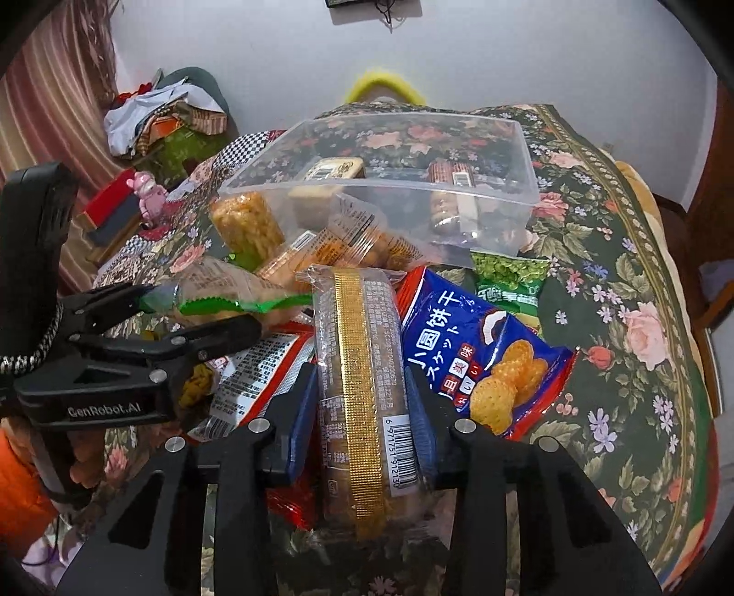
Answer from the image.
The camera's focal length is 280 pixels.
Query: Jaw opening for the gold strip at (353, 332) (centimetres)? Answer in a sentence.
Result: A grasp on the gold strip at (353, 332) requires a jaw opening of about 1.1 centimetres.
Query: Estimate the distance from the camera to the green pea snack bag at (510, 282). I need it in centimetres. Answer in a sentence.
Result: Relative to the camera, the green pea snack bag at (510, 282) sits at a depth of 15.5 centimetres.
